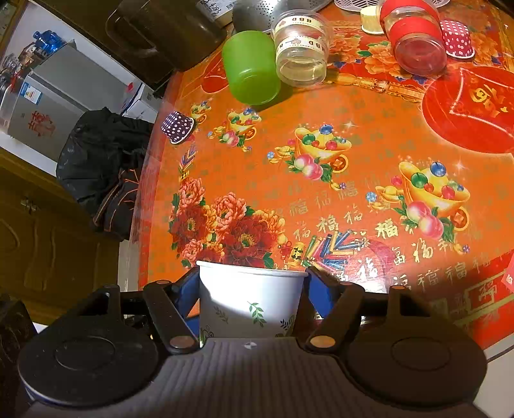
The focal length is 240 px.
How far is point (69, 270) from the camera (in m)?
1.325
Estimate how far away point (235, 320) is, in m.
0.106
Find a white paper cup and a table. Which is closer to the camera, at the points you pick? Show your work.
White paper cup: at (250, 298), depth ≈ 10.6 cm
Table: at (369, 128), depth ≈ 18.6 cm
Depths: 10.6 < 18.6
Answer: white paper cup
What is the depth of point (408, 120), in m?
0.166
